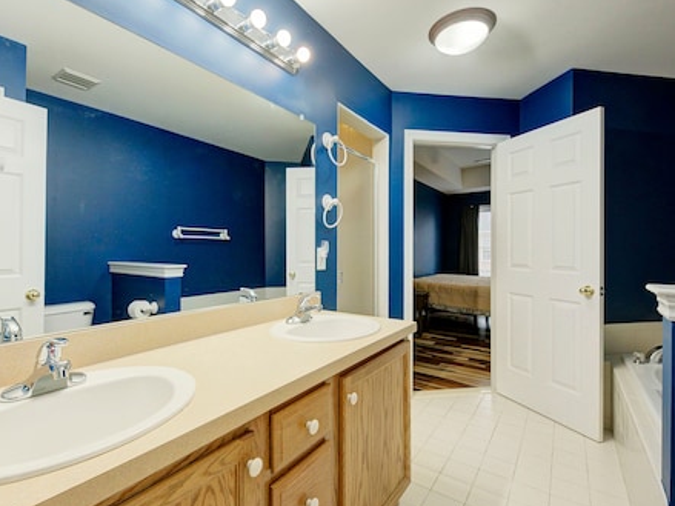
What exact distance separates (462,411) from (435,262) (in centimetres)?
448

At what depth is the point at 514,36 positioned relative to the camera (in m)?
2.06

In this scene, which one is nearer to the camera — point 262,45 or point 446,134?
point 262,45

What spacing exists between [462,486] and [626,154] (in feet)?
7.91

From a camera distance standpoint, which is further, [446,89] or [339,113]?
[446,89]

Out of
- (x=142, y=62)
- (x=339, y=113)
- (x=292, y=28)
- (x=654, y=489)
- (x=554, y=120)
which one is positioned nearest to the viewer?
(x=142, y=62)

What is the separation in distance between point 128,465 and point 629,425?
2.23 metres

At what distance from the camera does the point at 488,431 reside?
2.24 m

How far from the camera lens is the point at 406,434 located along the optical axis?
1486mm

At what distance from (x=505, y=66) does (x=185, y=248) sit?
232 cm

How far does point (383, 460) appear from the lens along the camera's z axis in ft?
4.26

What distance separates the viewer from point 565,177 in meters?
2.30

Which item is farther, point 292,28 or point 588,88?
point 588,88

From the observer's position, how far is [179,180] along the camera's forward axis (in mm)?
1191

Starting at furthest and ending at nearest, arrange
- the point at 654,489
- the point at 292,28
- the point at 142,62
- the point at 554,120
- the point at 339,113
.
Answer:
the point at 554,120 > the point at 339,113 > the point at 292,28 > the point at 654,489 > the point at 142,62

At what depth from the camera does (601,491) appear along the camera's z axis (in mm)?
1709

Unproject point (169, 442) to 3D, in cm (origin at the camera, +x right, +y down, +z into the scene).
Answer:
(-28, 31, 56)

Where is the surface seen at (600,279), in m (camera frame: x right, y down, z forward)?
(1.48, 0.15, 2.11)

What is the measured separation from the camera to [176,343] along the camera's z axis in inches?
45.1

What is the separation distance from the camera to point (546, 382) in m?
2.42

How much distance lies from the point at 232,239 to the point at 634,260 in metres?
2.71

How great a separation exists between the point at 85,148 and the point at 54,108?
11 centimetres

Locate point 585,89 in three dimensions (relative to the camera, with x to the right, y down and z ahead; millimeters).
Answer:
(1643, -1095, 2476)
